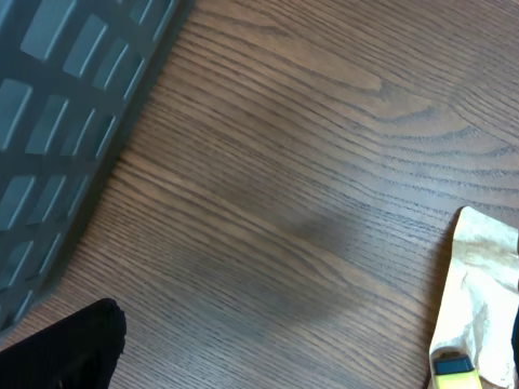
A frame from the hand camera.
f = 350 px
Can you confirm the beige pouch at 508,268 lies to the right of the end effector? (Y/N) Y
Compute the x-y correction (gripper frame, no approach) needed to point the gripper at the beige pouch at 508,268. 12.8cm to the right; 7.0cm down
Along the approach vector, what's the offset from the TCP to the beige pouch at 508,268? 11.2cm
